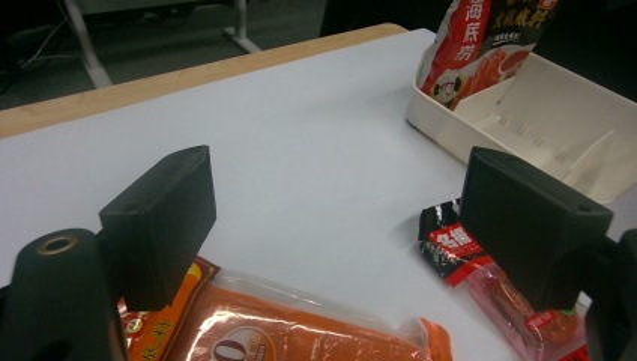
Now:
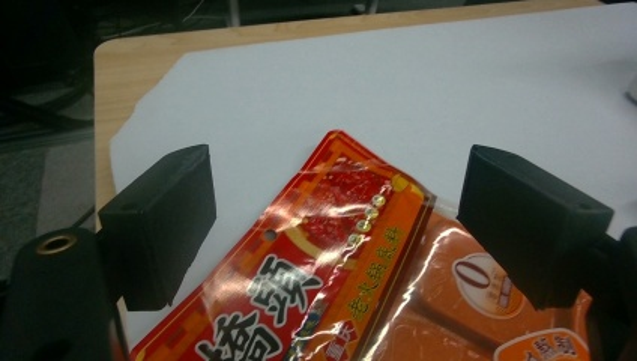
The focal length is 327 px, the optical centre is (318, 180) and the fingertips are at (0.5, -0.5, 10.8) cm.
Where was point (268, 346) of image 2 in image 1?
out of view
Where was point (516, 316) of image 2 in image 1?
out of view
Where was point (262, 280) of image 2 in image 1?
out of view
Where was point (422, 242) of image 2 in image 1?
[188, 331]
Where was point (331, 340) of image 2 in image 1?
out of view
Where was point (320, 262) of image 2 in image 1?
out of view
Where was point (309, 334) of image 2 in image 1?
out of view
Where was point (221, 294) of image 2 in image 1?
out of view
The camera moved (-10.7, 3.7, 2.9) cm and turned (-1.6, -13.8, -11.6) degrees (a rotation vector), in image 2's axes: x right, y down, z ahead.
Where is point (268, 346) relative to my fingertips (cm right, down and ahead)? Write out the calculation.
Match in image 1: out of view, so can't triangulate
Depth ≈ 15.1 cm
Right of the camera = (x − centre x) × depth ÷ focal length = (268 − 318) × 15.1 ÷ 327 = -2.3 cm
Down from the camera = (y − centre y) × depth ÷ focal length = (346 − 180) × 15.1 ÷ 327 = 7.7 cm
From the fingertips = (right, down, depth) − fingertips = (-2.3, 7.7, 15.1) − (0.5, -0.5, 10.8) = (-2.8, 8.2, 4.3) cm
Between the fingers? no
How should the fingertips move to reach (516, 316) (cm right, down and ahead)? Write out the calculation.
Match in image 1: out of view, so can't triangulate
Depth ≈ 16.3 cm
Right of the camera = (x − centre x) × depth ÷ focal length = (516 − 318) × 16.3 ÷ 327 = 9.9 cm
Down from the camera = (y − centre y) × depth ÷ focal length = (316 − 180) × 16.3 ÷ 327 = 6.8 cm
From the fingertips = (right, down, depth) − fingertips = (9.9, 6.8, 16.3) − (0.5, -0.5, 10.8) = (9.4, 7.3, 5.5) cm
Between the fingers? no
